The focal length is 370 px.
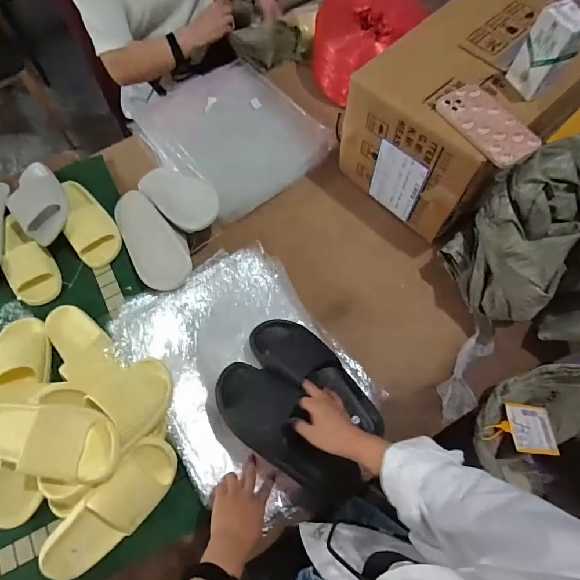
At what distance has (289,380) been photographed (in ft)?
1.944

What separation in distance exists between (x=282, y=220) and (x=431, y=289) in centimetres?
33.4

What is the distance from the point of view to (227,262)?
2.429ft

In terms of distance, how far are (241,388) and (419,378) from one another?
0.335m

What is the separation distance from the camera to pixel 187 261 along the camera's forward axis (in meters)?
0.689

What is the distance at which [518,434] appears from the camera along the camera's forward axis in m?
0.637

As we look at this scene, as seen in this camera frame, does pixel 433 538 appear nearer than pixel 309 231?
Yes

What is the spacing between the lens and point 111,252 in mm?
777

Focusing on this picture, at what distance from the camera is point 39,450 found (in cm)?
49.0

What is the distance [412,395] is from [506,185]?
1.261ft

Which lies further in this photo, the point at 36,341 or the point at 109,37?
the point at 109,37

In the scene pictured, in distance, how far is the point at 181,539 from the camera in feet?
1.929

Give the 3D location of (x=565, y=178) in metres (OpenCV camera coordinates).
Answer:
(0.425, -0.169, 0.621)

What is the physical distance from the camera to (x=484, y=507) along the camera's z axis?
0.342 m

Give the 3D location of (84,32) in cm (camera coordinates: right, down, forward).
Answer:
(-51.8, -63.8, 96.7)

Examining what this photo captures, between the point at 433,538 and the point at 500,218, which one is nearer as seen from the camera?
the point at 433,538

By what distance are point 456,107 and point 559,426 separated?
587mm

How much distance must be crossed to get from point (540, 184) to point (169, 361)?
0.670 meters

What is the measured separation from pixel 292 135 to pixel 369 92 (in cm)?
24.9

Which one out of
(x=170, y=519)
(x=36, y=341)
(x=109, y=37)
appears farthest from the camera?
(x=109, y=37)

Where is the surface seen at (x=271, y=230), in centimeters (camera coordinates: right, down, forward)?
(-4.2, -12.2, 80.4)

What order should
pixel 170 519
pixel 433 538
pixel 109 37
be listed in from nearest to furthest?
1. pixel 433 538
2. pixel 170 519
3. pixel 109 37

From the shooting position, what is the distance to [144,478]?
1.838 ft
